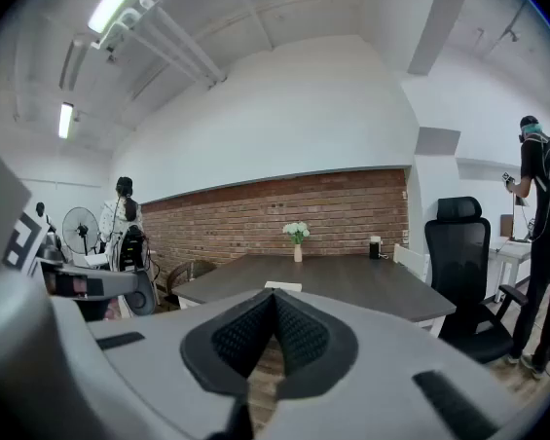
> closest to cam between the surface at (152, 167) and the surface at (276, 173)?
The surface at (276, 173) is closer to the camera.
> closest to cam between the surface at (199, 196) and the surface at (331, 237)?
The surface at (331, 237) is closer to the camera.
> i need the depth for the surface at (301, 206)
Maybe 1.21 meters.
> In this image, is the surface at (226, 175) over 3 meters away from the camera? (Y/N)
N
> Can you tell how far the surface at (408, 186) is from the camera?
Around 0.91 meters.
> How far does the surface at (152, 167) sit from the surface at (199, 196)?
1.04 meters
